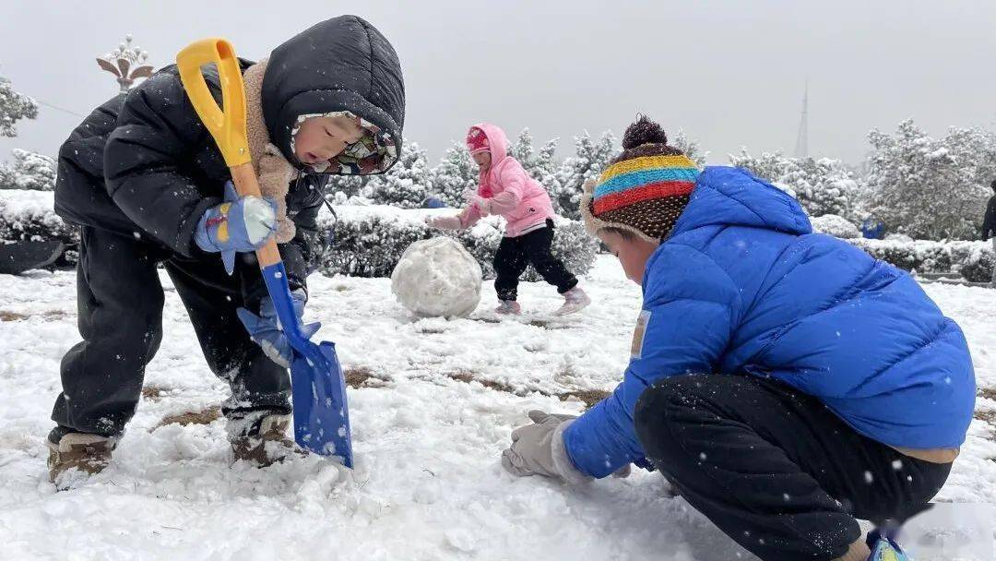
Looking at the spot at pixel 903,393 and the gray glove at 542,449, what sits nearer the lens is the spot at pixel 903,393.
Looking at the spot at pixel 95,337 and the spot at pixel 879,444, what sits nearer the lens is the spot at pixel 879,444.
The straight-line distance between the gray glove at 542,449 and the blue patterned glove at 236,225 is 2.0 feet.
The distance from the camera to the blue plastic shovel at 236,154 is 4.3 feet.
